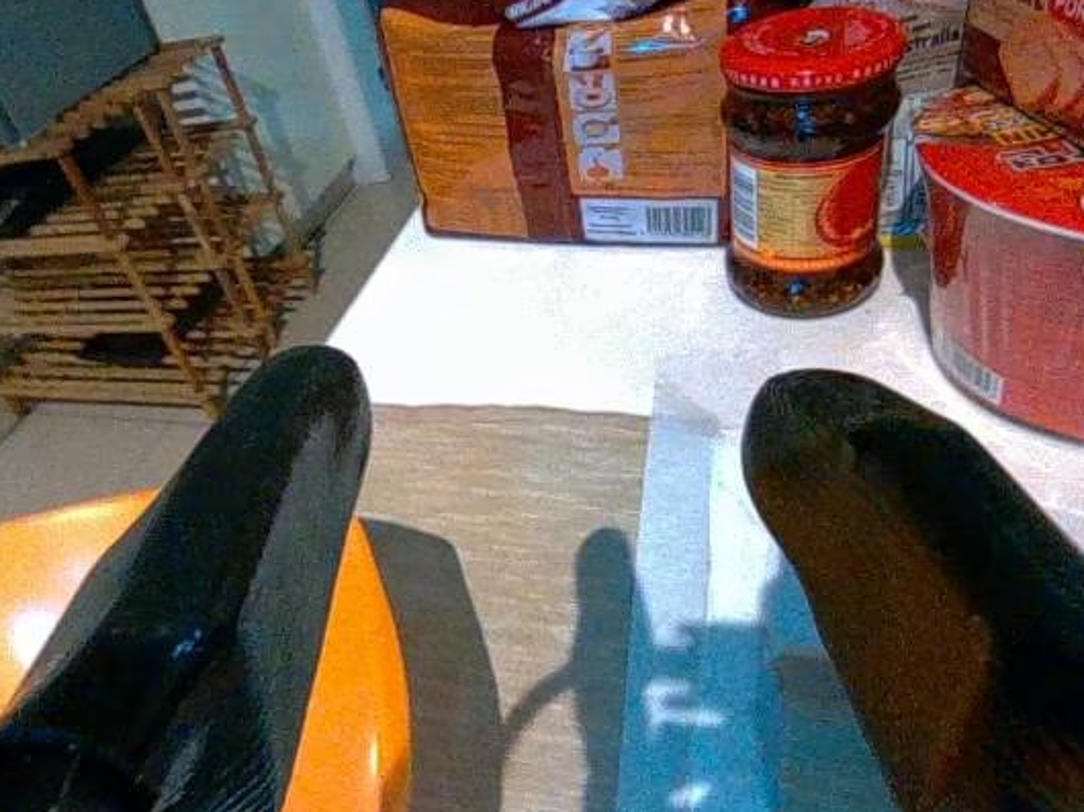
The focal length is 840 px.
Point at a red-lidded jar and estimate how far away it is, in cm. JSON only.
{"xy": [810, 158], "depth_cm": 28.3}
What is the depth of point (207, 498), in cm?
6.9
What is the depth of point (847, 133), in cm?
27.7
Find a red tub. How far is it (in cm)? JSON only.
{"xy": [1042, 277], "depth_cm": 22.5}
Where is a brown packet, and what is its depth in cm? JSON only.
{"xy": [551, 117], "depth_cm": 35.7}
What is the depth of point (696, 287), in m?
0.359
